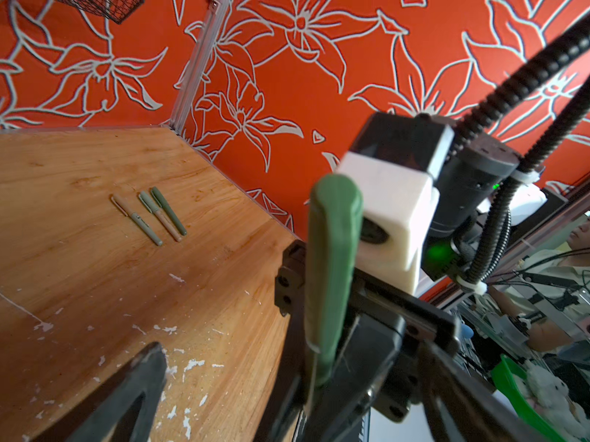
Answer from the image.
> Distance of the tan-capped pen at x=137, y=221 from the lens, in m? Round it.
0.47 m
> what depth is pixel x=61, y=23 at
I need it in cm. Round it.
43 cm
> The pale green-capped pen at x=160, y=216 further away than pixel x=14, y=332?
yes
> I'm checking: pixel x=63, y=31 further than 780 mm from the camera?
no
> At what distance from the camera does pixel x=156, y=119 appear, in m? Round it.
0.77 m
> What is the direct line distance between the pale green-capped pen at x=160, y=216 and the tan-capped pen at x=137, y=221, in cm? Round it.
5 cm
